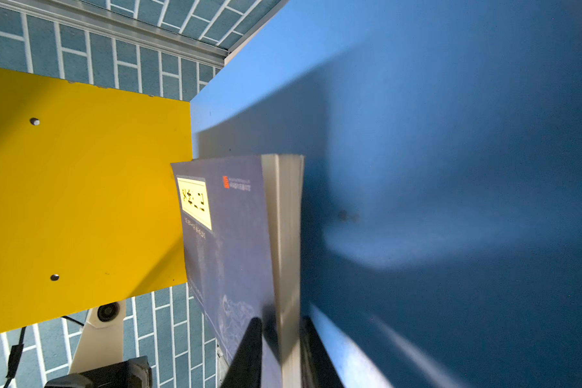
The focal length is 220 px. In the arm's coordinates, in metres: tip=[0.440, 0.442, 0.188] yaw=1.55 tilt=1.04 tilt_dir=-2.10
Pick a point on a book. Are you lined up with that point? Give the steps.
Book: at (240, 194)
Going straight down, the gripper lands at: (316, 310)
Error right in the picture ≈ -0.013 m
Error up in the picture ≈ 0.054 m
Picture right, in the arm's axes = (cos(yaw), sin(yaw)) = (cos(1.55), sin(1.55)) = (0.021, 1.000)
Picture up, in the arm's axes = (-sin(yaw), cos(yaw)) = (-1.000, 0.021)
Move = error right * picture right + error up * picture up = -0.013 * (0.021, 1.000) + 0.054 * (-1.000, 0.021) = (-0.054, -0.012) m
Goal = tip + move = (0.440, 0.442) + (-0.054, -0.012) = (0.386, 0.430) m
Distance to move = sqrt((-0.054)^2 + (-0.012)^2) = 0.055 m
Lined up (within 0.02 m)? 0.055 >= 0.02, so no
